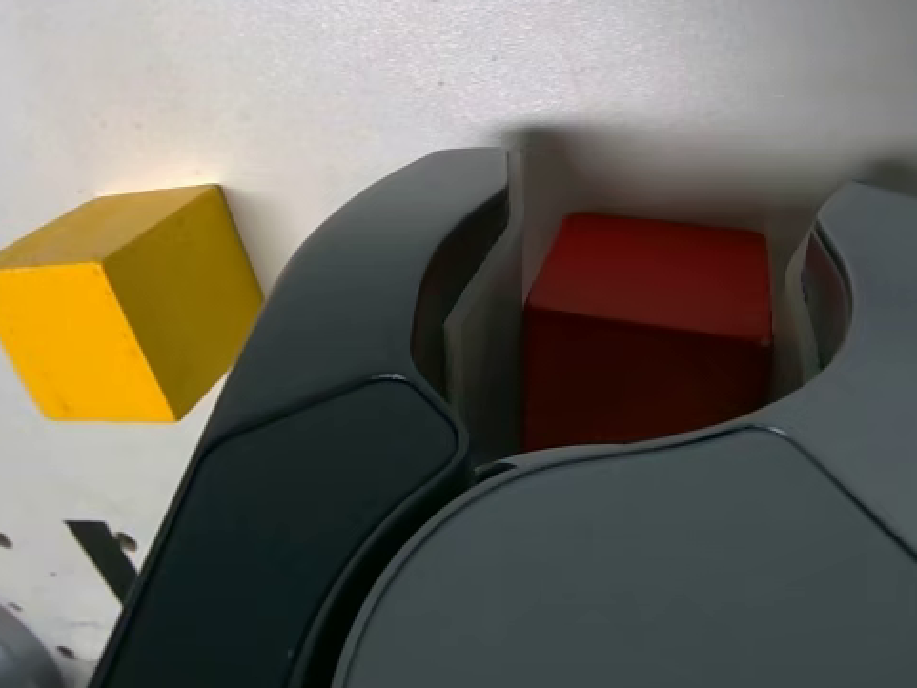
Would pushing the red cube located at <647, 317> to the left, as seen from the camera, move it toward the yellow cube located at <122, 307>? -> Yes
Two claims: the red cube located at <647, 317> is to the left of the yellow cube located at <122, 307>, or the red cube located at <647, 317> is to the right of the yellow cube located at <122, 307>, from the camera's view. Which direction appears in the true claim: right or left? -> Right
